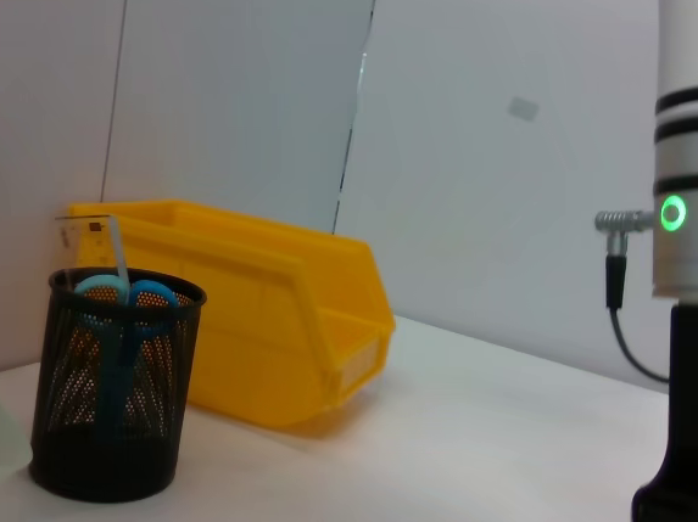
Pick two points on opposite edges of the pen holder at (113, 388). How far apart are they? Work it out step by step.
True span: about 7.4 cm
Opposite edges: (40, 377), (186, 393)
Span in the image = sqrt((186 - 40)^2 + (393 - 377)^2) = 147 px
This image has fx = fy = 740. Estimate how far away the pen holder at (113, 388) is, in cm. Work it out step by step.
Distance = focal length * true span / span in the image = 740 * 7.4 / 147 = 37.3 cm
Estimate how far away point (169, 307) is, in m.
0.370
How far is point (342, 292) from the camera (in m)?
0.594
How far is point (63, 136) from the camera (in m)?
0.532
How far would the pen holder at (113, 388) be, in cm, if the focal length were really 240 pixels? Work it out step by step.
Distance = focal length * true span / span in the image = 240 * 7.4 / 147 = 12.1 cm
